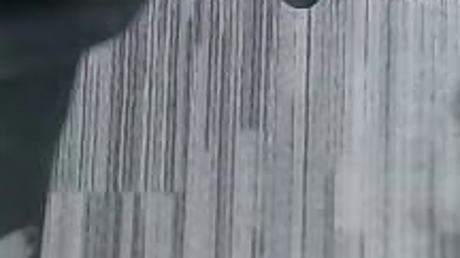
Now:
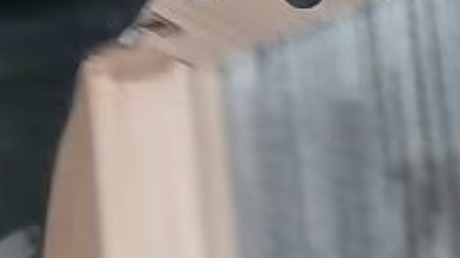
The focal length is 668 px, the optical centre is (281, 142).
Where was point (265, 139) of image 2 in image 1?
out of view
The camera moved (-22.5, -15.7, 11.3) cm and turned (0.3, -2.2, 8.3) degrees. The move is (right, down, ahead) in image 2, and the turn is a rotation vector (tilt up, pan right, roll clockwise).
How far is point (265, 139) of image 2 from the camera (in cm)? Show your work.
In image 1: out of view, so can't triangulate
Depth: about 71.5 cm
